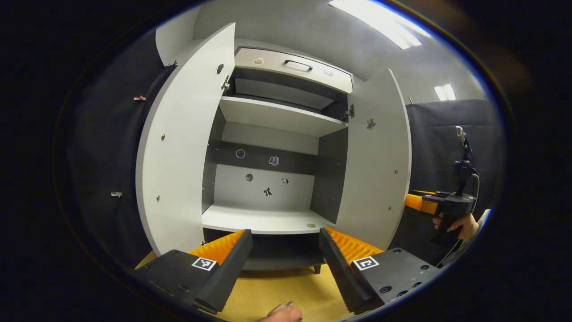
Operator: Depth to point column 197, row 212, please.
(1) 156 mm
(2) 76 mm
(3) 321 mm
(4) 661 mm
Robot: 3
Operator: Which is closest to the camera between point column 250, row 142 and point column 319, row 56?
(1) point column 319, row 56
(2) point column 250, row 142
Robot: 2
Operator: How far away does point column 247, row 150 sit from the point where this was shot?
(1) 2878 mm
(2) 678 mm
(3) 1778 mm
(4) 1098 mm
Robot: 2
Operator: Estimate how far from the lens point column 341, row 142 is.
(1) 134 mm
(2) 214 mm
(3) 343 mm
(4) 550 mm
Robot: 4
Operator: Farther one, point column 260, row 198 or point column 202, row 74?
(1) point column 202, row 74
(2) point column 260, row 198
Robot: 2
